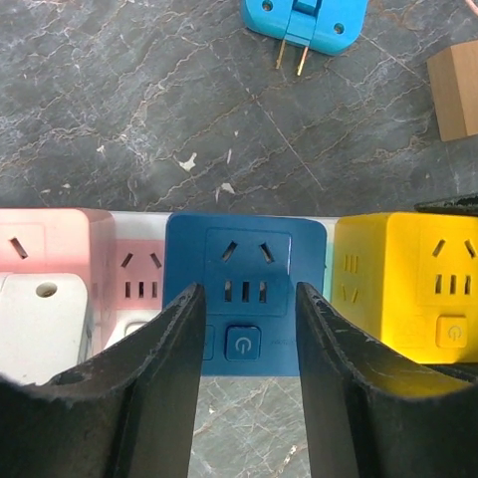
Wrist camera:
Question: Sliding the yellow plug at pixel (424,266) straight sideways out of the frame, which way is the longer trip, left or right?
Answer: Left.

Question: Would light from a torch held at the yellow plug at pixel (424,266) have to travel left or right across the picture to reach the blue cube plug at pixel (245,254)?
Answer: Left.

